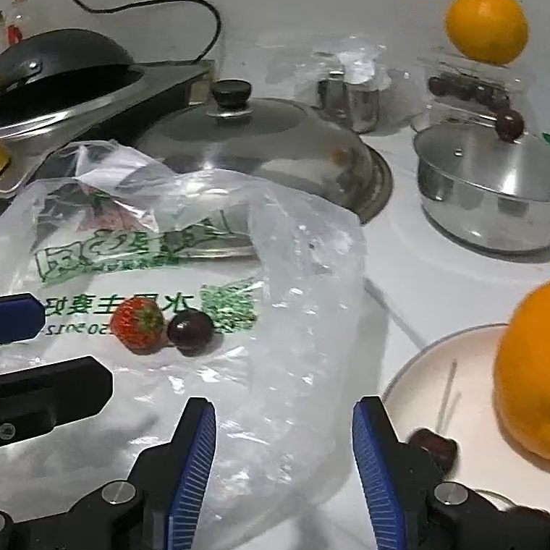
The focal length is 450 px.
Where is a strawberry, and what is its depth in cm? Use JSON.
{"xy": [138, 323], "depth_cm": 26.4}
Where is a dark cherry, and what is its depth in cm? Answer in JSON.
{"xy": [190, 329], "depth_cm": 26.7}
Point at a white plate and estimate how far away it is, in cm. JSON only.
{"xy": [492, 463], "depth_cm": 19.8}
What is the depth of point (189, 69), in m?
0.60
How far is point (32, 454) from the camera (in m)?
0.21
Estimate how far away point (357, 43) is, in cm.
48.3
